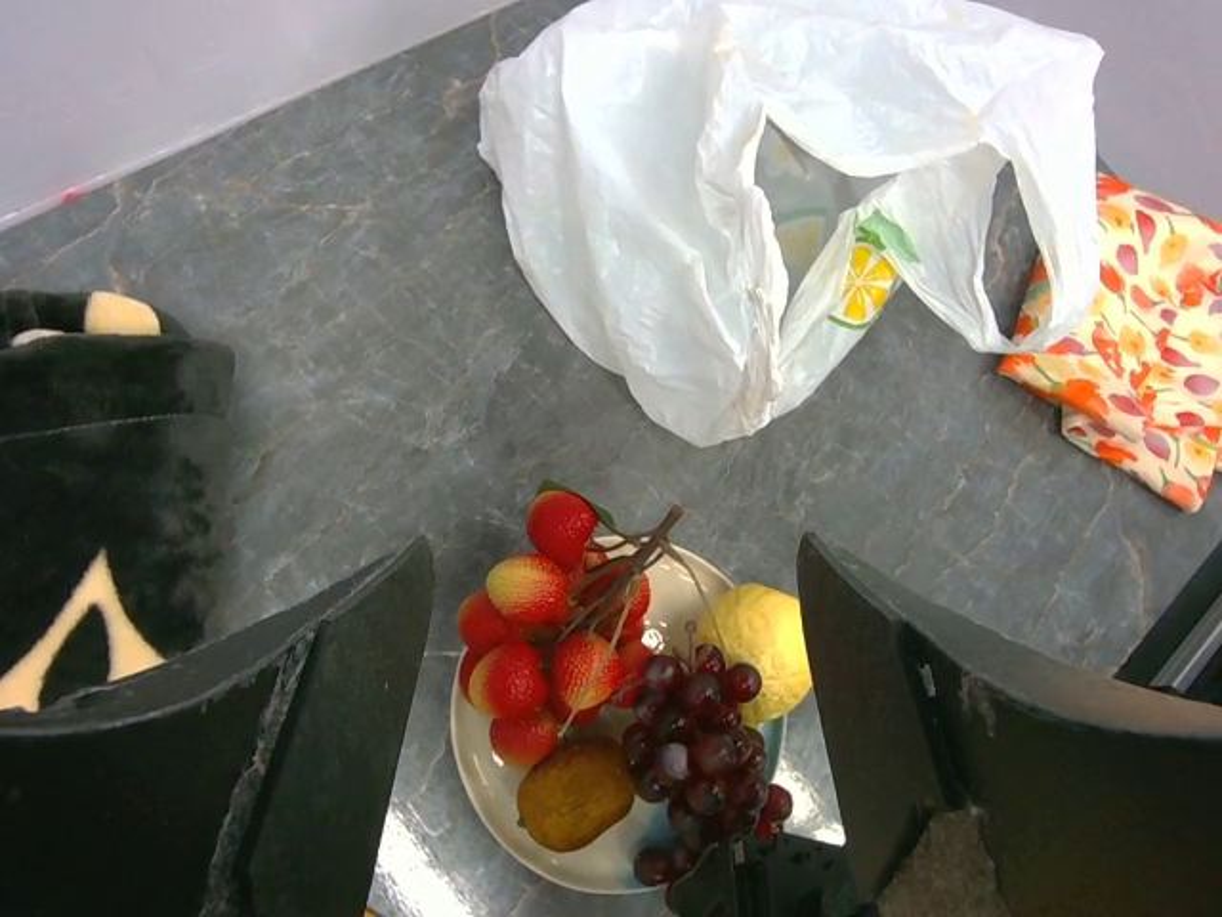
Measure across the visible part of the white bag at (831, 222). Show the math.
True size ≈ 35.3 cm
Edge pixels: (506, 222), (1095, 222)
Size in pixels = 1095 - 506 = 589 px
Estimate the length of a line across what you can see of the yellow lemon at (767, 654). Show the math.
True size ≈ 7.4 cm
Edge pixels: (731, 589), (795, 704)
Size in pixels = √((795 - 731)² + (704 - 589)²) = 132 px
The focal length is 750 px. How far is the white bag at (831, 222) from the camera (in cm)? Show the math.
Depth = focal length × true size / size in pixels = 750 × 35.3 / 589 = 44.9 cm
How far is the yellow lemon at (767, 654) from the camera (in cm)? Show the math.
Depth = focal length × true size / size in pixels = 750 × 7.4 / 132 = 42.0 cm
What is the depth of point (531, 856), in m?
0.424
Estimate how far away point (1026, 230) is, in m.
0.656
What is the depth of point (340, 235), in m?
0.514
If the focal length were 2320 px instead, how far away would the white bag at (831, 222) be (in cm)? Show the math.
Depth = focal length × true size / size in pixels = 2320 × 35.3 / 589 = 139.0 cm
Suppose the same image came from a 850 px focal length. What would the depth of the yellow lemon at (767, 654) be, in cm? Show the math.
Depth = focal length × true size / size in pixels = 850 × 7.4 / 132 = 47.7 cm
